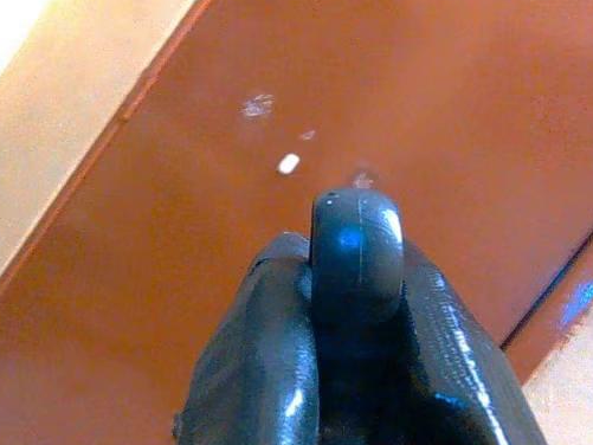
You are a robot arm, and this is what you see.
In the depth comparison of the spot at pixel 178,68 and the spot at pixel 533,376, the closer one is the spot at pixel 533,376.
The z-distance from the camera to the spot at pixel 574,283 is 22.7 inches.
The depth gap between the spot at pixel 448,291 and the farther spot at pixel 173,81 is 32.4 inches.
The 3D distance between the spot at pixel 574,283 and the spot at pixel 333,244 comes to 24.2 inches.
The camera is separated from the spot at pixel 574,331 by 22.1 inches.
